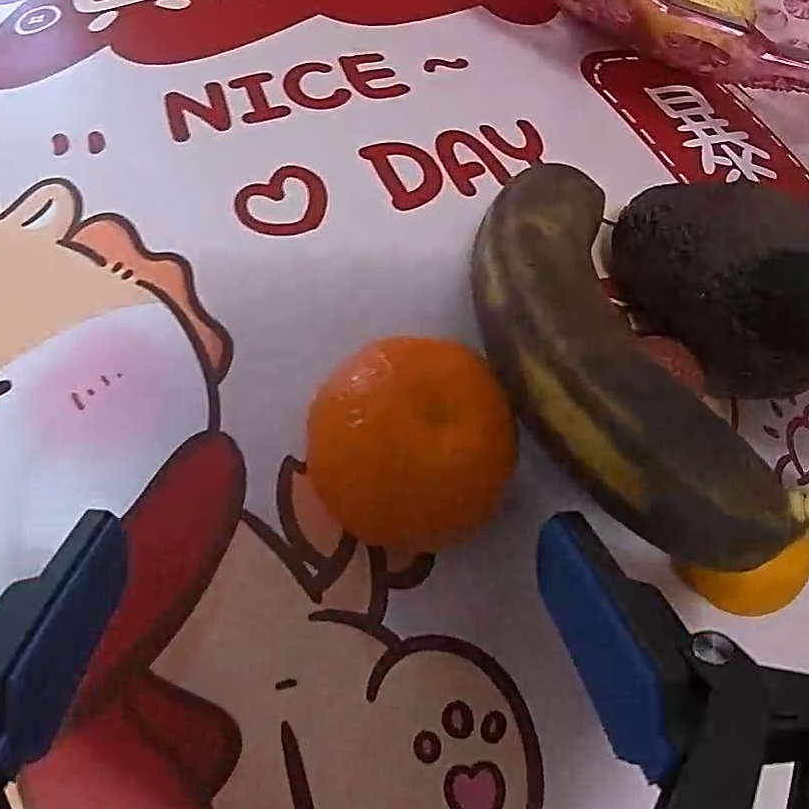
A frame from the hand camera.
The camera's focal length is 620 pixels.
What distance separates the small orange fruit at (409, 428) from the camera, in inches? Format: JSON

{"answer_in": 4.5}

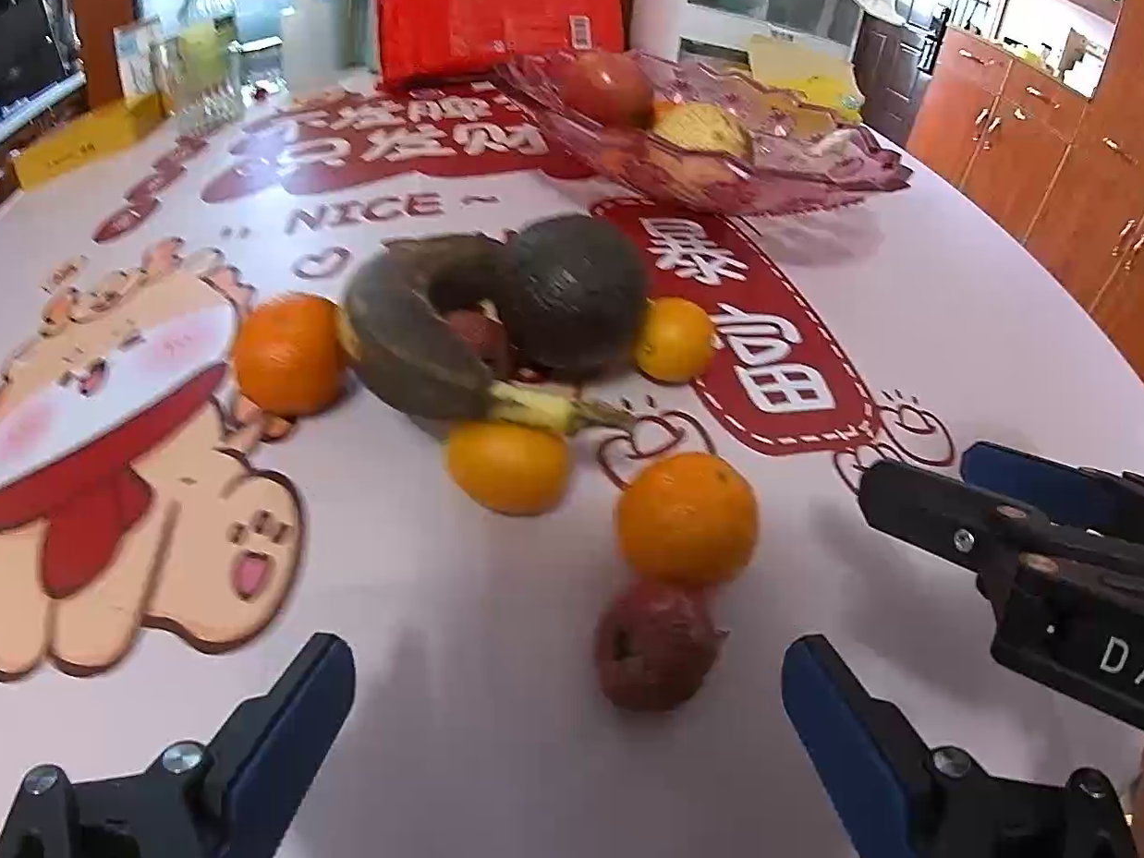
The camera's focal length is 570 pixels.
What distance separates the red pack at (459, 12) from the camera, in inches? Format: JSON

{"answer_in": 16.3}

